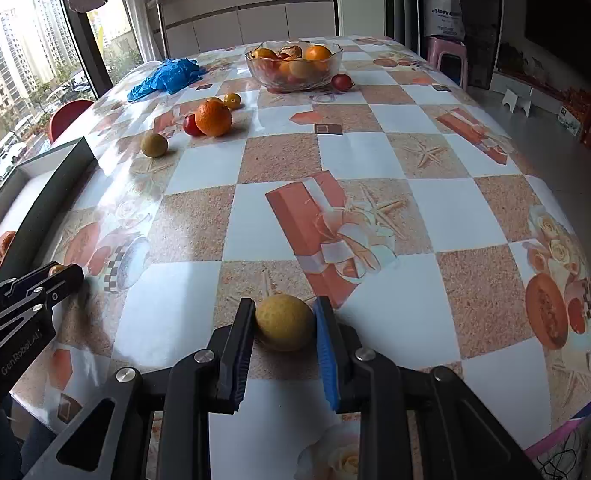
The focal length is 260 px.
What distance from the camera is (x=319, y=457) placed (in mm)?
83

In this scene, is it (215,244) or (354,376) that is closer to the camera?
(354,376)

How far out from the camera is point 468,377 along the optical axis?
0.096 m

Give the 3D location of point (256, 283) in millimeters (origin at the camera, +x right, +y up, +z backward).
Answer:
(-21, -23, -139)

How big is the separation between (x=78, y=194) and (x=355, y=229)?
0.924 ft

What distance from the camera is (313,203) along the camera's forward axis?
0.171 m

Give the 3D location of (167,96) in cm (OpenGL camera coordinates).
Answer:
(-20.3, 23.4, -34.3)

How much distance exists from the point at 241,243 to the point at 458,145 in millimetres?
210

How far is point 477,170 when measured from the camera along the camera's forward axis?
17.7 centimetres

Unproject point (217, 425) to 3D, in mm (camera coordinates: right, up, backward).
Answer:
(-35, -85, -94)

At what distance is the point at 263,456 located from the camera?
8.5cm

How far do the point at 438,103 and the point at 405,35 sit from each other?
1392 millimetres

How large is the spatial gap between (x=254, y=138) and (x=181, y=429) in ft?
0.743

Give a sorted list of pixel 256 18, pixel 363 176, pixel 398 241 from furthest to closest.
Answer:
1. pixel 256 18
2. pixel 363 176
3. pixel 398 241

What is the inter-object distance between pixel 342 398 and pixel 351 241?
10.0cm

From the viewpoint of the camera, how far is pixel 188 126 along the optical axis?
0.231m

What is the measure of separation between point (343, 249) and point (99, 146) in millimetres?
352

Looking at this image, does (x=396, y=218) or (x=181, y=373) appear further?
(x=396, y=218)

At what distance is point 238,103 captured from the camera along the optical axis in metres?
0.267

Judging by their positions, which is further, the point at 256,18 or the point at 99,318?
the point at 256,18

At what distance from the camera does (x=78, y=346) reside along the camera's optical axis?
4.56 inches

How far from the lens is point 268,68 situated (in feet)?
0.832

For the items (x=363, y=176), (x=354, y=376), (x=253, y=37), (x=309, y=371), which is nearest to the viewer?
(x=354, y=376)
